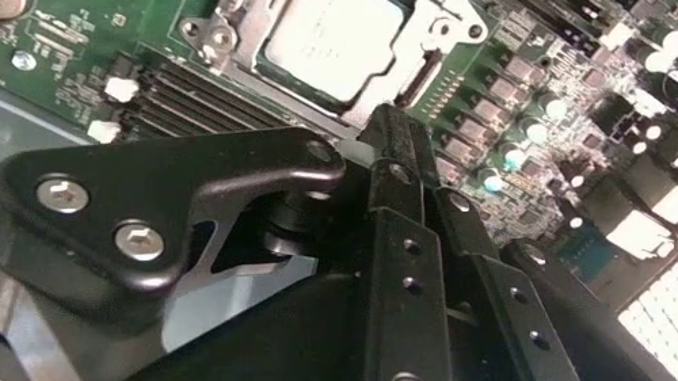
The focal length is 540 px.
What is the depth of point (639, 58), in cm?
21.6
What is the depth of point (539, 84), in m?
0.223
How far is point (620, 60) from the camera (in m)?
0.218
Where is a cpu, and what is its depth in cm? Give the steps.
Pixel: (331, 29)
Opposite edges: (289, 7), (388, 63)
Apparent span = √((388 - 289)² + (63 - 7)²) = 114 px
Real span ≈ 4.3 cm
Distance from the camera = focal length × real span / apparent span = 540 × 4.3 / 114 = 20.4 cm
